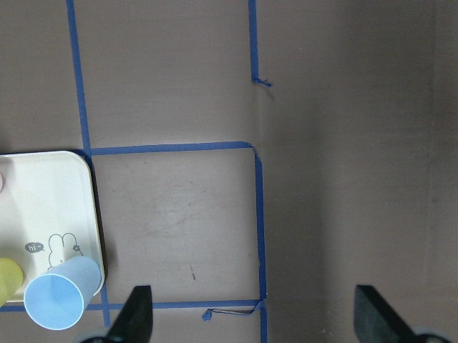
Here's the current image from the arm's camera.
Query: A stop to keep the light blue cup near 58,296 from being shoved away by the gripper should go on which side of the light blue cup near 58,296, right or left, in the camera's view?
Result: left
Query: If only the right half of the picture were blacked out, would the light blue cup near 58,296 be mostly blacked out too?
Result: no
